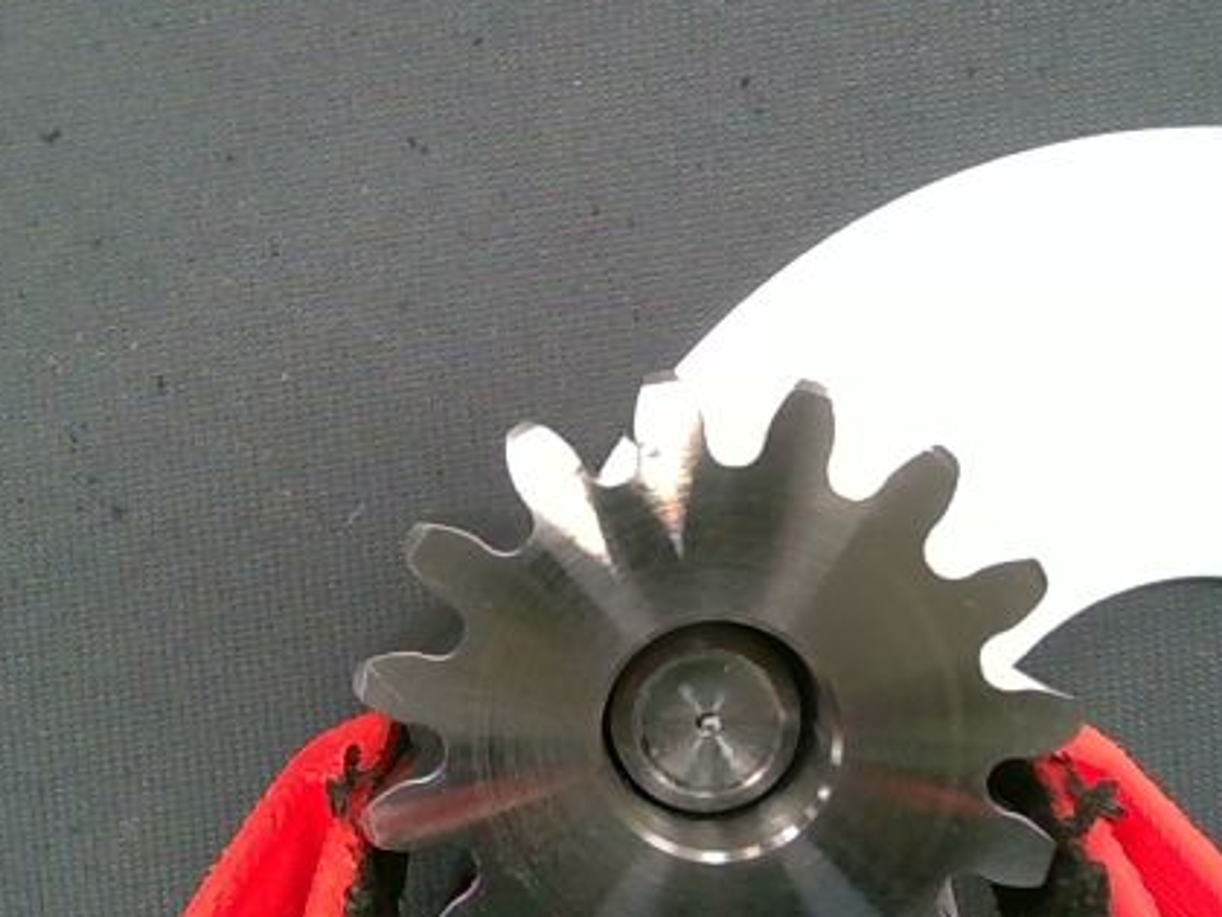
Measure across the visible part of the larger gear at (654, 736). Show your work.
Real size ≈ 4.5 cm
Edges: (418, 751), (1068, 710)
Apparent size = √((1068 − 418)² + (751 − 710)²) = 651 px
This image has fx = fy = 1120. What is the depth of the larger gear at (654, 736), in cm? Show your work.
Depth = focal length × real size ÷ apparent size = 1120 × 4.5 ÷ 651 = 7.7 cm
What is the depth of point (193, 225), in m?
0.114
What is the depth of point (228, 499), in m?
0.114
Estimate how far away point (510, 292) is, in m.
0.114
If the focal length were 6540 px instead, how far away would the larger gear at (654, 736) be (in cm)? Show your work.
Depth = focal length × real size ÷ apparent size = 6540 × 4.5 ÷ 651 = 45.2 cm
